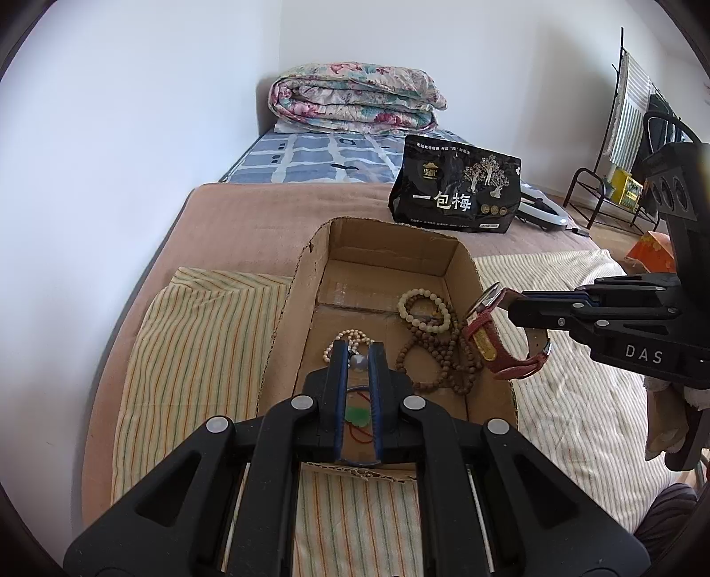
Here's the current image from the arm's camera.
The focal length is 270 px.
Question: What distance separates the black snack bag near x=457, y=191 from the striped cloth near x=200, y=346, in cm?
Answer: Measured point to point, the black snack bag near x=457, y=191 and the striped cloth near x=200, y=346 are 43.0 cm apart.

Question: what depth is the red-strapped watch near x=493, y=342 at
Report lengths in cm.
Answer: The red-strapped watch near x=493, y=342 is at a depth of 12.6 cm.

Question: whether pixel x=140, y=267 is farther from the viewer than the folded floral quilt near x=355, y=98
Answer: no

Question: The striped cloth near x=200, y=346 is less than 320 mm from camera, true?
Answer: yes

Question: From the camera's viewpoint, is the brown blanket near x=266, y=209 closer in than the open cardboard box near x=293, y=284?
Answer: no

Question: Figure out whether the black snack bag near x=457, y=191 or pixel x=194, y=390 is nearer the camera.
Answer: Between the black snack bag near x=457, y=191 and pixel x=194, y=390, the nearer to the camera turns out to be pixel x=194, y=390.

